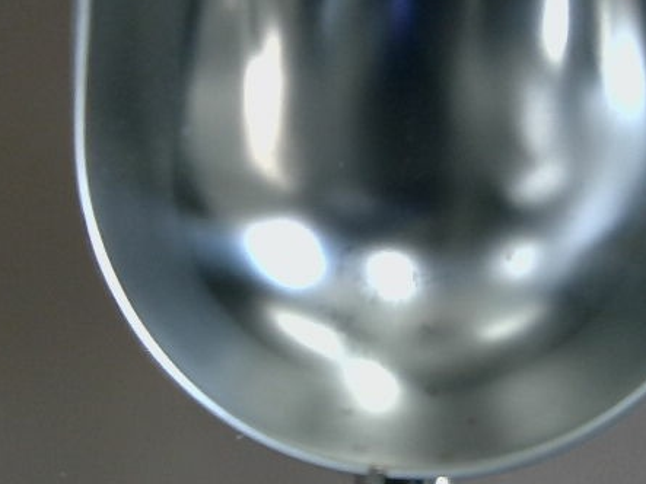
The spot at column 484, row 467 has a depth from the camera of 10.4 centimetres.
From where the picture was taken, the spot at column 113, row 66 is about 13.1 centimetres away.
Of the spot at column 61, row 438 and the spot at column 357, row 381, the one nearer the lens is the spot at column 357, row 381.
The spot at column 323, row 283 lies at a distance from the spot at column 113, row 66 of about 5.8 centimetres.
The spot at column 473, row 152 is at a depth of 13.4 centimetres.
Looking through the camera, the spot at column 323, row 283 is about 13.3 centimetres away.
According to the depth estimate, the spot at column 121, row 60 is 13.1 centimetres from the camera.
